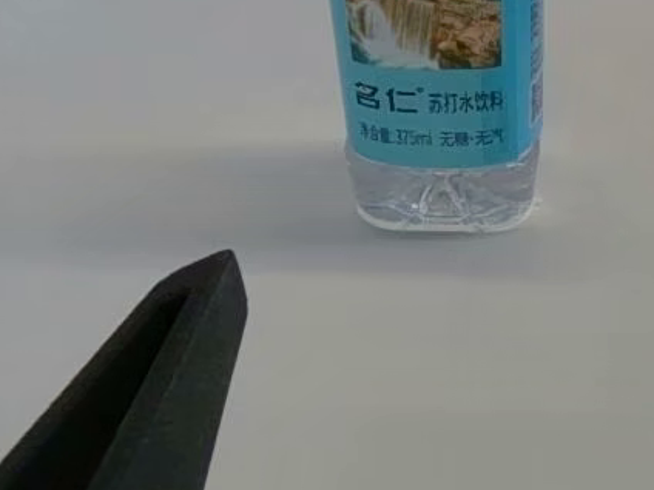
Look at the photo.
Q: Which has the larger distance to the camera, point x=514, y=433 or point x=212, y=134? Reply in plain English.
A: Point x=212, y=134 sits farther back.
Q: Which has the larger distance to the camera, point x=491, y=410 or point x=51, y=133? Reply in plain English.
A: Point x=51, y=133 sits farther back.
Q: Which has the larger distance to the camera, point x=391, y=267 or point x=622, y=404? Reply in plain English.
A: Point x=391, y=267 sits farther back.
